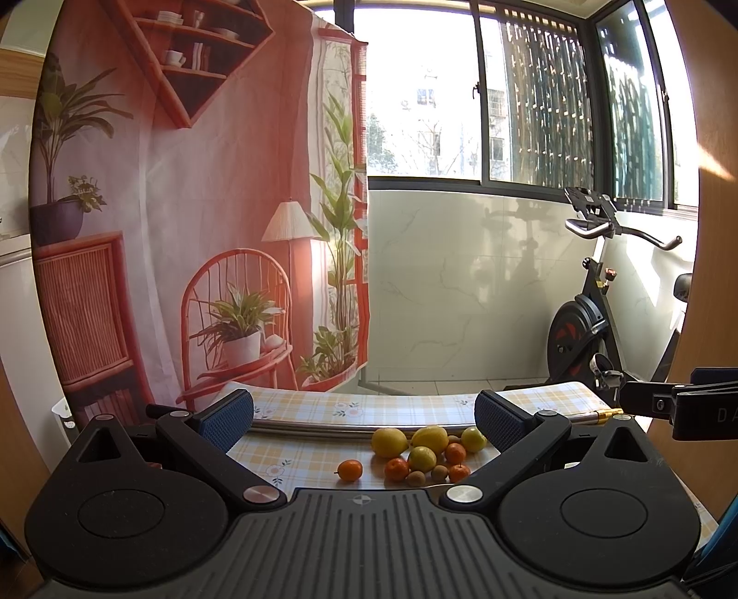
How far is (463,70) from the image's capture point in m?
1.428

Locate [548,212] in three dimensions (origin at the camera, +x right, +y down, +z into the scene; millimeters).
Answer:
(954, -511, 1539)

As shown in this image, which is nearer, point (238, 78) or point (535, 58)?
point (238, 78)

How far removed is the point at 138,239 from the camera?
626mm

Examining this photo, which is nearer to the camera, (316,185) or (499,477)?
(499,477)

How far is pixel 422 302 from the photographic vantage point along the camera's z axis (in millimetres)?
1666

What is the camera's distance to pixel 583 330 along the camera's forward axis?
4.132ft

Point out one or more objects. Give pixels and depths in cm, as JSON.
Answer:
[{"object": "printed backdrop", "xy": [185, 231], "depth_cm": 73.4}, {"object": "metal rod", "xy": [323, 426], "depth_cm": 60.9}, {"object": "exercise bike", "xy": [595, 323], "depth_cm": 117.3}, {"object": "yellow checked tablecloth", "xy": [314, 454], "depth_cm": 56.7}]

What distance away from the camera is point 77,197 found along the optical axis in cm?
47.7

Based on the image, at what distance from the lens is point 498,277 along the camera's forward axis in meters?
1.632

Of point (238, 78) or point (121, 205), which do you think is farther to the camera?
point (238, 78)

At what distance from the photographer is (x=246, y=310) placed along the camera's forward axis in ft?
3.109

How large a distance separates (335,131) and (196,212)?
0.658 meters

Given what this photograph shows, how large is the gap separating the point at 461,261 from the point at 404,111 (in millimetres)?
813

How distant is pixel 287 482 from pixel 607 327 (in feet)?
4.132

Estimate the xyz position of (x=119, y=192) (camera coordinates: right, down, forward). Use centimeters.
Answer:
(-51.2, -25.1, 56.3)

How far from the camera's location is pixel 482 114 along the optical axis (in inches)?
58.88

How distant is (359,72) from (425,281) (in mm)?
1020
